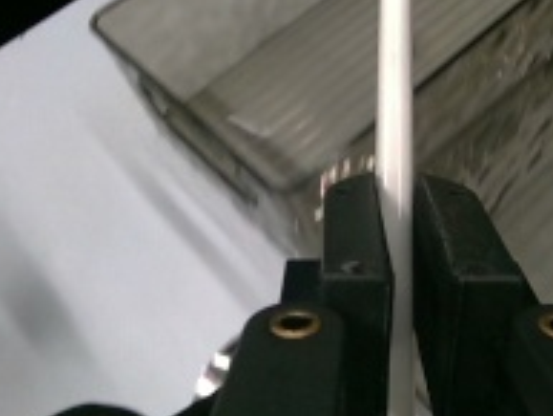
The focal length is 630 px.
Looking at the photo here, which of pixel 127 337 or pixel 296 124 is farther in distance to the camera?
pixel 296 124

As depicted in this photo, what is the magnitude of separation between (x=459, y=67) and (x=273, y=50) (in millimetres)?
156

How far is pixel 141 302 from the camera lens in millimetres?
298

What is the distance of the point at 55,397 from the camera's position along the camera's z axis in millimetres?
283

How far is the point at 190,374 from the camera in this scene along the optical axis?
0.890ft

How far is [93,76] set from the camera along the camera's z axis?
39.7 cm

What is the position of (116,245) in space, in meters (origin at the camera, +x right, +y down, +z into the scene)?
(-0.079, 0.018, 0.320)

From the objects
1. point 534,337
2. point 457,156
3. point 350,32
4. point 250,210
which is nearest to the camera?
point 534,337

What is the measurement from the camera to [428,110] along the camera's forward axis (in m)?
0.23

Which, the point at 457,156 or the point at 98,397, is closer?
the point at 457,156

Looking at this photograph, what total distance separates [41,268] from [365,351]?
11.14 inches

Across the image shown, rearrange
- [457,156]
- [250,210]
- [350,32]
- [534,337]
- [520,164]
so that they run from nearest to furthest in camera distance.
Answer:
[534,337]
[457,156]
[520,164]
[250,210]
[350,32]

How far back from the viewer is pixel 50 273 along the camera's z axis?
0.32 m

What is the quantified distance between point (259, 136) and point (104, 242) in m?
0.10

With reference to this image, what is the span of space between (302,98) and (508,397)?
0.28 metres

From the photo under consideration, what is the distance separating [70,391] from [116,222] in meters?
0.09

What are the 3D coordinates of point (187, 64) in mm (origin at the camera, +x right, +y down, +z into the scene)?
(-48, -80, 348)

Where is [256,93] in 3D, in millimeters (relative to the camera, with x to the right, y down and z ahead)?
(-10, -65, 350)

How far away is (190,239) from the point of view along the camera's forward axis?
310 mm

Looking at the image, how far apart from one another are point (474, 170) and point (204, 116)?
169 millimetres

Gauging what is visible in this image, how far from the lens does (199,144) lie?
0.29m

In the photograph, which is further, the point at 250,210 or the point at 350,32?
the point at 350,32

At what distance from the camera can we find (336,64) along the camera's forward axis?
0.34 meters
